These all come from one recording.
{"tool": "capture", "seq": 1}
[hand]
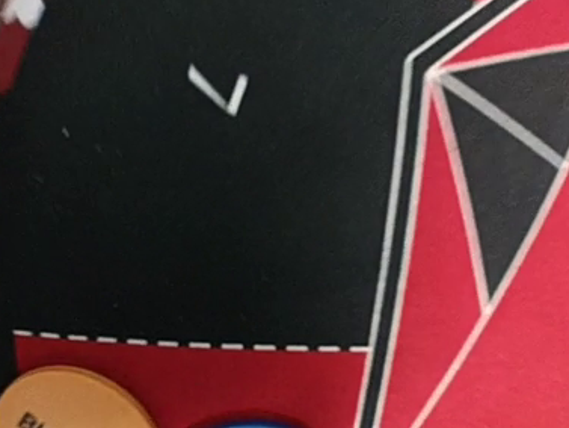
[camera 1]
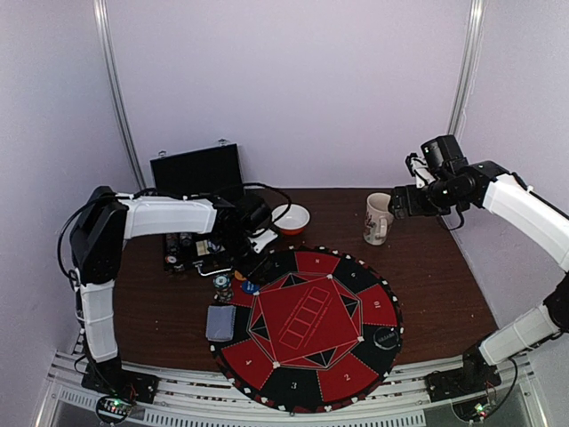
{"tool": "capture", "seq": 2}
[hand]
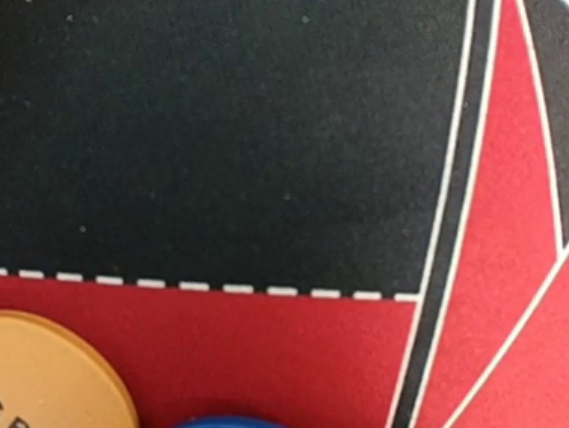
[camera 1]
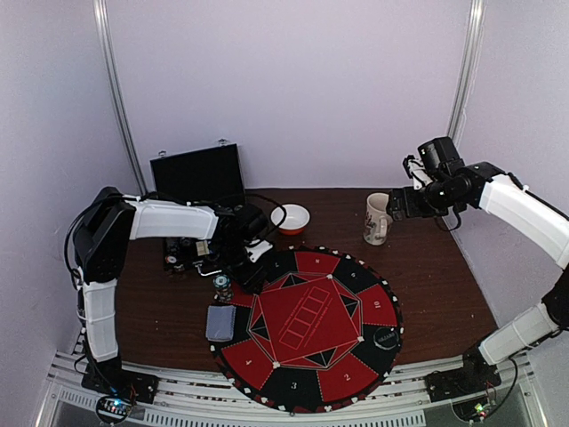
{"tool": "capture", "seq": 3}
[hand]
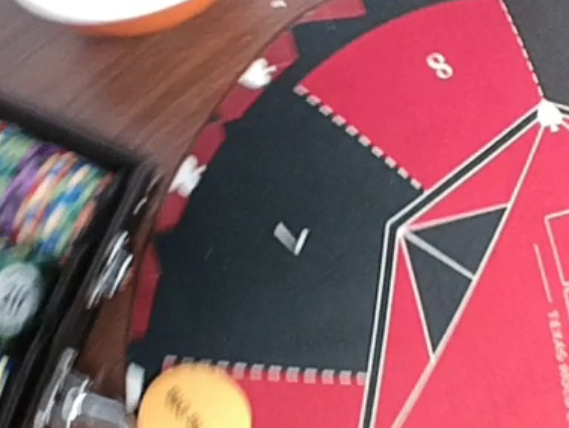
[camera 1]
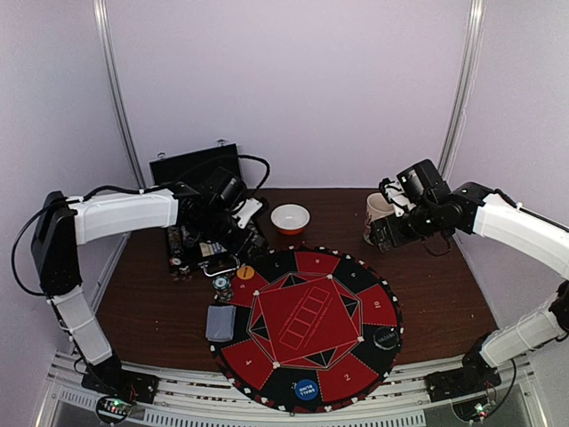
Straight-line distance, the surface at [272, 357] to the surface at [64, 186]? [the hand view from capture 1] approximately 63 mm
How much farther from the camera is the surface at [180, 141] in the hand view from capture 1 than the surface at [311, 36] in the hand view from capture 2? 30 mm
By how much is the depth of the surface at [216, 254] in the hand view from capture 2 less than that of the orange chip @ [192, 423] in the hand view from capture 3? 113 mm
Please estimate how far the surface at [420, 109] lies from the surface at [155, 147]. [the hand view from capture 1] approximately 60 mm
